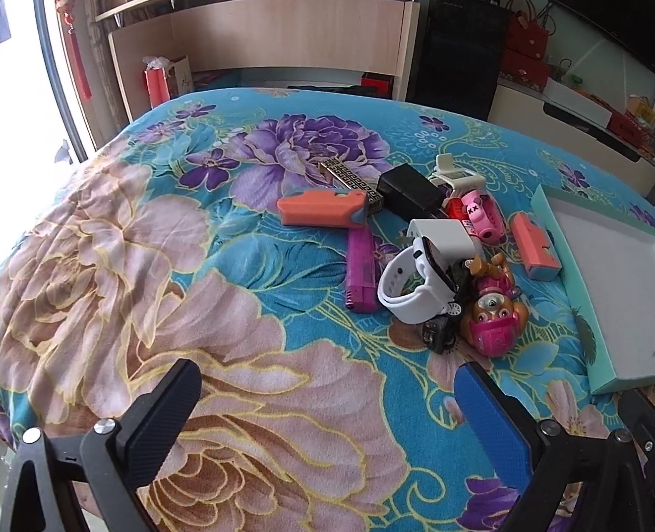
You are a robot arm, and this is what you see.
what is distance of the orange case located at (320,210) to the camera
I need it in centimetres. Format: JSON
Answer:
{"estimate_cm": 23.0}
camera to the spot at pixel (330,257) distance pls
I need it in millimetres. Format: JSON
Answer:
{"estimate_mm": 228}
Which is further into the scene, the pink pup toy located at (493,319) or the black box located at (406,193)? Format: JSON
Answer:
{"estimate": "black box"}
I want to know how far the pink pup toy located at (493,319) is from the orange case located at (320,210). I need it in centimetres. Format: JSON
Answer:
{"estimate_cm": 14.6}
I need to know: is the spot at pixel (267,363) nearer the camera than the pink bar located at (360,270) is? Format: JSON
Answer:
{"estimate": true}
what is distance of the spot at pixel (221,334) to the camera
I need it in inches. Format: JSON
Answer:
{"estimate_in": 7.2}
